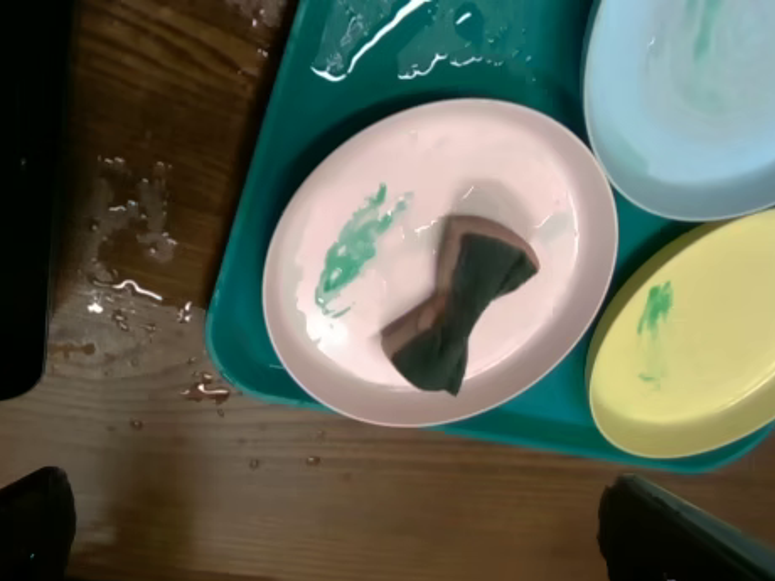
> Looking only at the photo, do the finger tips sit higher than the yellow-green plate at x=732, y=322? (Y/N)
N.
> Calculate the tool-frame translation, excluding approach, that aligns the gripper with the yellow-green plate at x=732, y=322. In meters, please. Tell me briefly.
Move the gripper 0.26 m right and 0.09 m down.
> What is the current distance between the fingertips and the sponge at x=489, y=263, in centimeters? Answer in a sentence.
The gap from the gripper tips to the sponge at x=489, y=263 is around 20 cm.
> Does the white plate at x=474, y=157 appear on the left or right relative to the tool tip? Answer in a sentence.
With respect to the fingers, the white plate at x=474, y=157 is located on the right.
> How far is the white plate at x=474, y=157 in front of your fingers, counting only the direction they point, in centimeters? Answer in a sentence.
Along the tool axis, the white plate at x=474, y=157 sits beyond the tool tip by 20 cm.
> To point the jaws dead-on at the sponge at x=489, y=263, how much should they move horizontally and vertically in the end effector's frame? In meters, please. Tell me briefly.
The gripper should go 0.07 m right and 0.03 m down.
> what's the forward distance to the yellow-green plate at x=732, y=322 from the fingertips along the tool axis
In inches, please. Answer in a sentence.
The forward distance from the fingertips along the tool axis to the yellow-green plate at x=732, y=322 is 10 in.
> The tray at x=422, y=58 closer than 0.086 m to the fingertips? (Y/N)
N
